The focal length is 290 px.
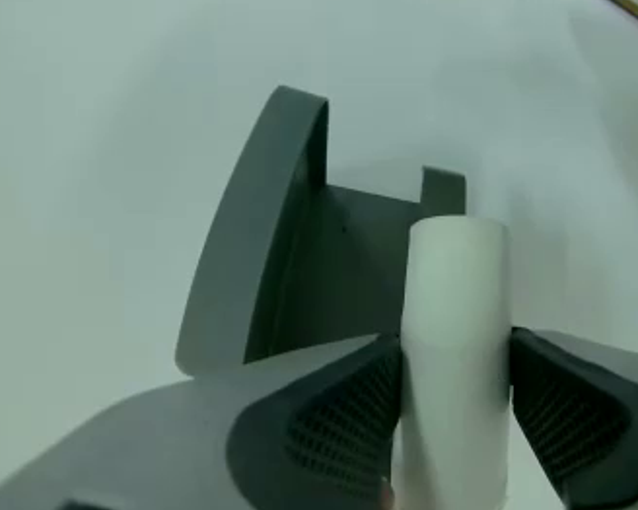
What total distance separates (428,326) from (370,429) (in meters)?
0.038

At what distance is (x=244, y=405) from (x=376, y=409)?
0.150ft

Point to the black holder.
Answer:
(283, 255)

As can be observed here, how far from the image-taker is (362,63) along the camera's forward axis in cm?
22.4

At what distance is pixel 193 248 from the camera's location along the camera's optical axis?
198mm

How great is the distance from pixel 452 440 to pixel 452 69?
27.1cm

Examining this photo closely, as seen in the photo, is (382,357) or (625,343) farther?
(625,343)

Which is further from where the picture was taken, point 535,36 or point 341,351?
point 535,36

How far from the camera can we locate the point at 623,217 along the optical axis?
170 mm

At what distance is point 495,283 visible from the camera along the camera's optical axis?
8.5 centimetres

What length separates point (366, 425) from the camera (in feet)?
0.288

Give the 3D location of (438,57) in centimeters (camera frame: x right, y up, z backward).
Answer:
(9.8, 18.1, -21.3)

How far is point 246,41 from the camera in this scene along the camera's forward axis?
234 mm

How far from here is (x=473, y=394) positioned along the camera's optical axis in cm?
8.4

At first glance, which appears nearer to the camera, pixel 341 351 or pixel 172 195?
pixel 341 351

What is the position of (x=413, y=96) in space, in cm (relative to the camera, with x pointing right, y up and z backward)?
(7.1, 13.2, -21.2)

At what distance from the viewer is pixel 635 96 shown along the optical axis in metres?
0.164

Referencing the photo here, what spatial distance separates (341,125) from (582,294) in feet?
0.795
